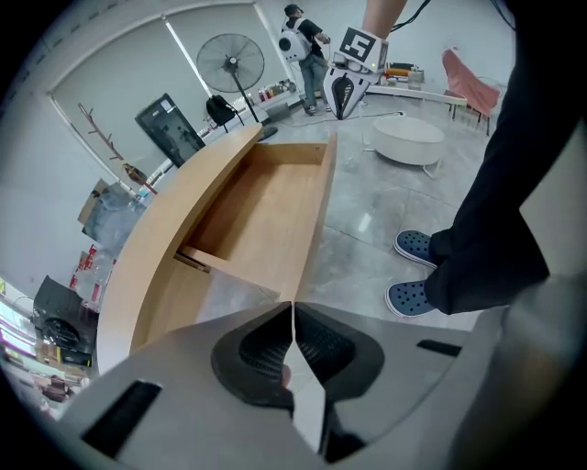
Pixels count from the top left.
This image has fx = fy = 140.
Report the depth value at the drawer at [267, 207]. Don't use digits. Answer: Thirty-one centimetres
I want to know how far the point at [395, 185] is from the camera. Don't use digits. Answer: Sixty-three centimetres
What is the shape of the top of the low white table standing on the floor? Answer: Round.
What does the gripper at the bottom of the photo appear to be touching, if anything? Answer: The front edge of the open wooden drawer.
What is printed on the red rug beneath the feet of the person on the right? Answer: There is no red rug; the floor is grey tile.
